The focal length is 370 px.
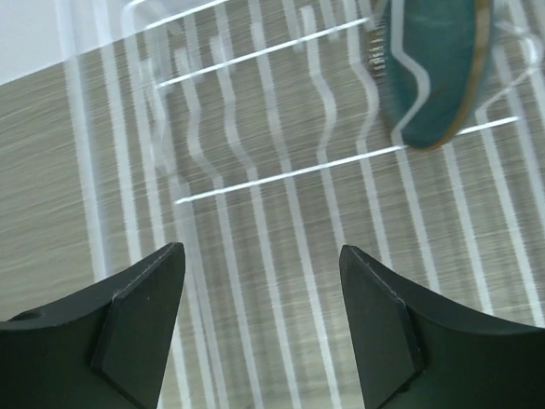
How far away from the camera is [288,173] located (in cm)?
32.0

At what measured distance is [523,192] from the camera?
0.277 m

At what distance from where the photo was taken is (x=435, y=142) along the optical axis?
231 millimetres

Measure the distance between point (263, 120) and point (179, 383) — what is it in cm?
25.0

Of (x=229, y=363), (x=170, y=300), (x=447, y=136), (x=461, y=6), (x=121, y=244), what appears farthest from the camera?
(x=121, y=244)

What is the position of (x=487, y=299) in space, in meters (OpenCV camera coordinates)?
(0.163, 0.072, 0.276)

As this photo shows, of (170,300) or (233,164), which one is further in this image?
(233,164)

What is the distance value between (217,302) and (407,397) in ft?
0.861

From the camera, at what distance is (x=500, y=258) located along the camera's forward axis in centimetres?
27.6

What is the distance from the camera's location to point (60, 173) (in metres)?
0.375

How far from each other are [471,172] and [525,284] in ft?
0.301

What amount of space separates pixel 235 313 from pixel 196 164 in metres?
0.140

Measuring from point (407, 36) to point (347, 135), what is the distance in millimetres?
95

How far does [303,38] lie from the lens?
325 millimetres

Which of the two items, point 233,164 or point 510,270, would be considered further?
point 233,164

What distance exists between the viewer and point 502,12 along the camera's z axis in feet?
0.950

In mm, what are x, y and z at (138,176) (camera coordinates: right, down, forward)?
(-131, -27, 354)

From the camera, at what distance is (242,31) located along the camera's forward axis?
33.8 centimetres

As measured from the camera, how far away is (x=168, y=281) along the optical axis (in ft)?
0.414

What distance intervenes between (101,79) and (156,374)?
346 mm

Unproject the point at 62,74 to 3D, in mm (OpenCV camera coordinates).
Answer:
(-224, -139, 384)

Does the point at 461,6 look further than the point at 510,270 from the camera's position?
No

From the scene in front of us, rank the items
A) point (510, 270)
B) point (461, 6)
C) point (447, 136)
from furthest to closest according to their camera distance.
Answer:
1. point (510, 270)
2. point (447, 136)
3. point (461, 6)
